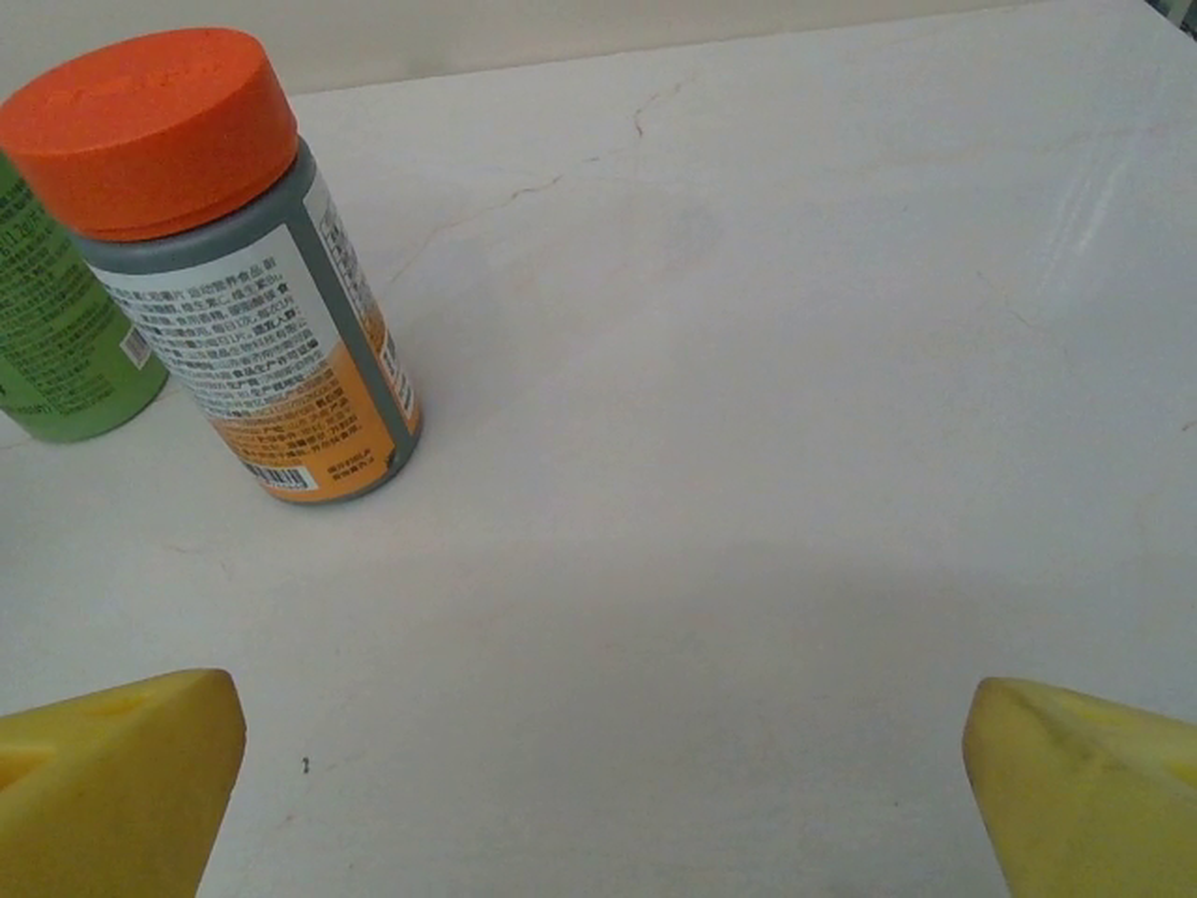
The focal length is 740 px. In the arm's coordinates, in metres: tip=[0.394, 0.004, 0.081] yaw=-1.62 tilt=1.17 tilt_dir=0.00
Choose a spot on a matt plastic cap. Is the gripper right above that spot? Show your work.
Matt plastic cap: at (150, 128)
Spot straight below the gripper: (637, 836)
Gap right in the image ~ -0.078 m
Gap up in the image ~ 0.090 m
Image right, in the arm's axes = (cos(yaw), sin(yaw)) = (cos(-1.62), sin(-1.62)) = (-0.049, -0.999)
Image up, in the arm's axes = (-sin(yaw), cos(yaw)) = (0.999, -0.049)
Move = gap right * image right + gap up * image up = -0.078 * (-0.049, -0.999) + 0.090 * (0.999, -0.049) = (0.094, 0.074) m
Target = tip + move = (0.394, 0.004) + (0.094, 0.074) = (0.488, 0.078) m
Distance to move = sqrt(0.094**2 + 0.074**2) = 0.120 m
Lined up (within 0.02 m)? 0.120 >= 0.02, so no
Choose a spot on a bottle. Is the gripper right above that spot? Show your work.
Bottle: at (225, 281)
Spot straight below the gripper: (637, 836)
Gap right in the image ~ -0.077 m
Gap up in the image ~ 0.086 m
Image right, in the arm's axes = (cos(yaw), sin(yaw)) = (cos(-1.62), sin(-1.62)) = (-0.049, -0.999)
Image up, in the arm's axes = (-sin(yaw), cos(yaw)) = (0.999, -0.049)
Move = gap right * image right + gap up * image up = -0.077 * (-0.049, -0.999) + 0.086 * (0.999, -0.049) = (0.090, 0.073) m
Target = tip + move = (0.394, 0.004) + (0.090, 0.073) = (0.484, 0.077) m
Distance to move = sqrt(0.090**2 + 0.073**2) = 0.116 m
Lined up (within 0.02 m)? 0.116 >= 0.02, so no
